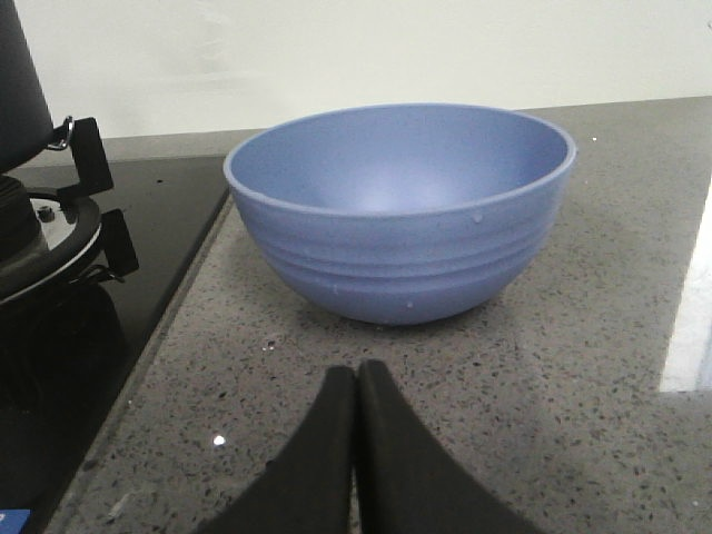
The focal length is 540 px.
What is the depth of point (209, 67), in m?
0.547
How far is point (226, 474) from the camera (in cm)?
18.1
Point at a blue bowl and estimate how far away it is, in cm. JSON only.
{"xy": [396, 214], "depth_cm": 19.0}
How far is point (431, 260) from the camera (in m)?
0.203
